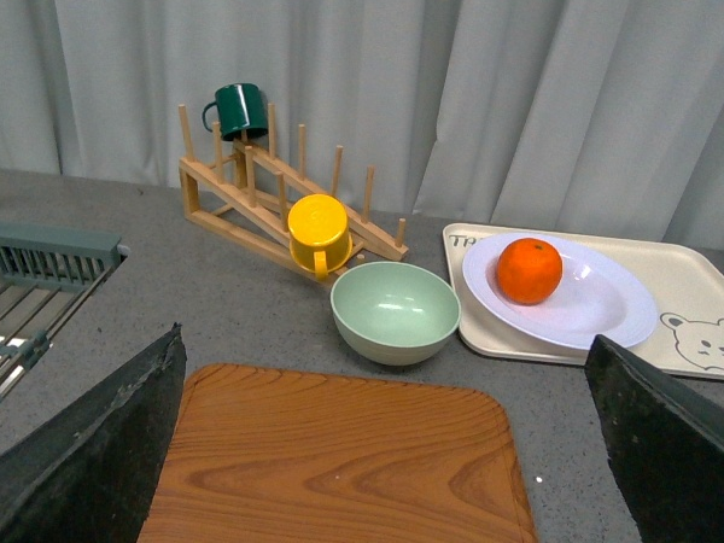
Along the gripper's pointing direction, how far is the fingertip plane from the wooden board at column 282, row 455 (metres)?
0.182 m

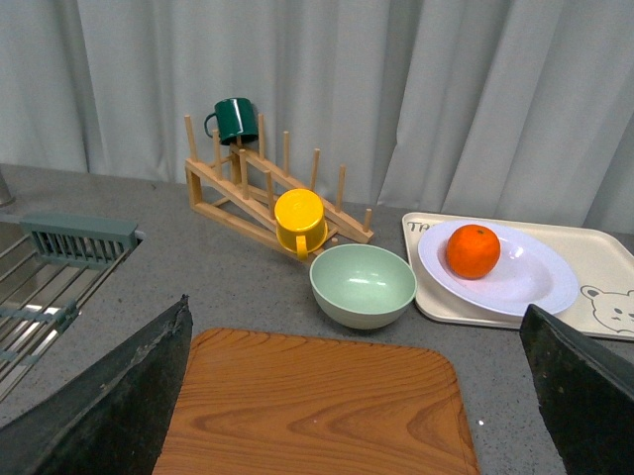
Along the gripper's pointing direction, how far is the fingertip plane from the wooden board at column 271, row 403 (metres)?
0.182 m

